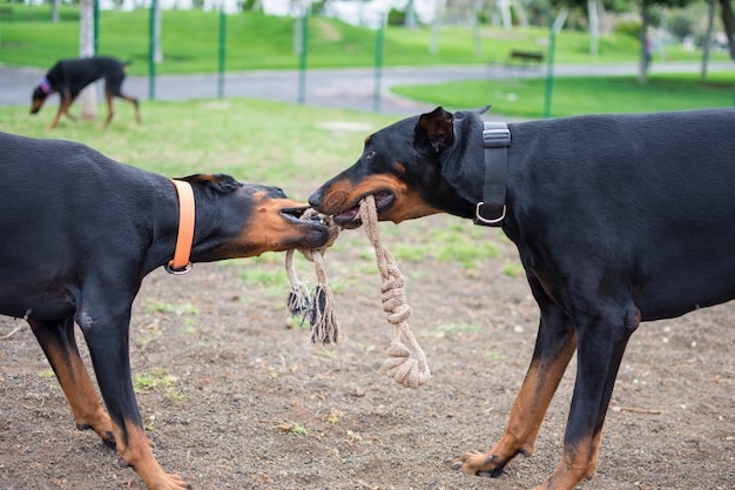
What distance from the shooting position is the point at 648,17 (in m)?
33.4

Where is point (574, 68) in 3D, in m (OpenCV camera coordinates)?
(8.60, -7.31, 33.91)

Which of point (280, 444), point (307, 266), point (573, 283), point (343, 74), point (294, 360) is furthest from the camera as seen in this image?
point (343, 74)

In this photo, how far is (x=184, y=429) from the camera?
4.66m

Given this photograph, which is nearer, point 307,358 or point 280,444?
point 280,444

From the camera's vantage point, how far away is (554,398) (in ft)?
17.5

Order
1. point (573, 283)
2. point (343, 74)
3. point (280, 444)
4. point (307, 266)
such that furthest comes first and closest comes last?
point (343, 74)
point (307, 266)
point (280, 444)
point (573, 283)

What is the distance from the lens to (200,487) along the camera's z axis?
13.3 feet

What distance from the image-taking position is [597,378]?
3811 mm

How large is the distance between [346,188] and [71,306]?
4.74ft

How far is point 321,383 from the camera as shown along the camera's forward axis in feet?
17.6

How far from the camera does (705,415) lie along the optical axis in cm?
516

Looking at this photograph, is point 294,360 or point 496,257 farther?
point 496,257

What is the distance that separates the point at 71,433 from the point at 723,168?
12.0ft

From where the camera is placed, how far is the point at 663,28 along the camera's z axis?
77688 mm

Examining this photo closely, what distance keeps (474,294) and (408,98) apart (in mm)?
18148

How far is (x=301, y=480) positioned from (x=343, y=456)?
359 millimetres

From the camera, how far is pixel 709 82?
1158 inches

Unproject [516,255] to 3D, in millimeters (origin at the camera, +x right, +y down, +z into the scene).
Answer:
(1560, 111, 8586)

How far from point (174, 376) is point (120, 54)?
2305cm

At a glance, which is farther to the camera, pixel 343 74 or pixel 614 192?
pixel 343 74

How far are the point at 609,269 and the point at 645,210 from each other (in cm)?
34

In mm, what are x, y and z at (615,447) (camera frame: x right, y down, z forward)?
(1436, 1168, 4727)
